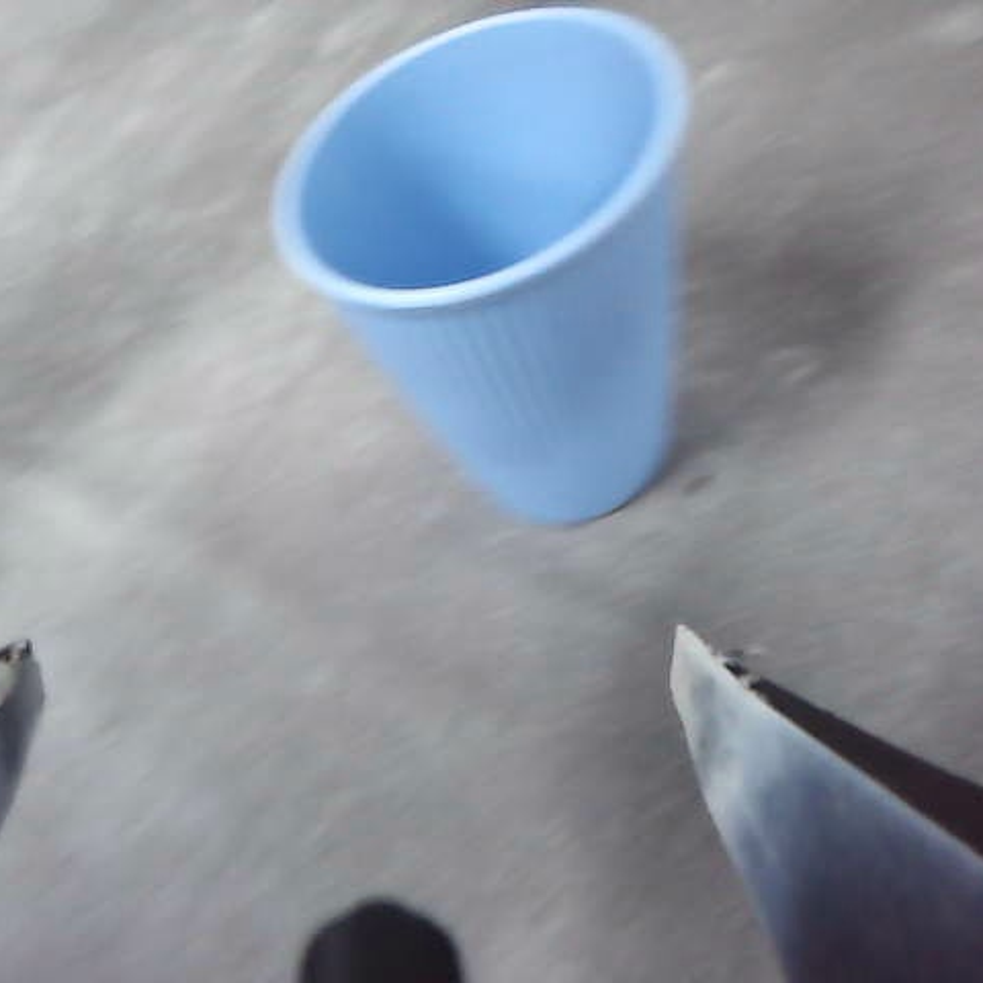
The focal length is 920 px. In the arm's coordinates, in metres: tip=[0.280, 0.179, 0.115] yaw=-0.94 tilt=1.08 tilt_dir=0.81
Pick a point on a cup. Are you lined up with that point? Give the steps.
Cup: at (515, 269)
Where the gripper would land if it went straight down: (508, 879)
Gap right in the picture ≈ 0.031 m
Gap up in the picture ≈ 0.069 m
Picture right, in the arm's axes = (cos(yaw), sin(yaw)) = (cos(-0.94), sin(-0.94)) = (0.590, -0.808)
Picture up, in the arm's axes = (-sin(yaw), cos(yaw)) = (0.808, 0.590)
Move = gap right · picture right + gap up · picture up = 0.031 · (0.590, -0.808) + 0.069 · (0.808, 0.590) = (0.074, 0.016) m
Target = tip + move = (0.280, 0.179) + (0.074, 0.016) = (0.354, 0.195) m
Distance to move = √(0.074² + 0.016²) = 0.076 m
Lined up (within 0.02 m)? 0.076 ≥ 0.02, so no
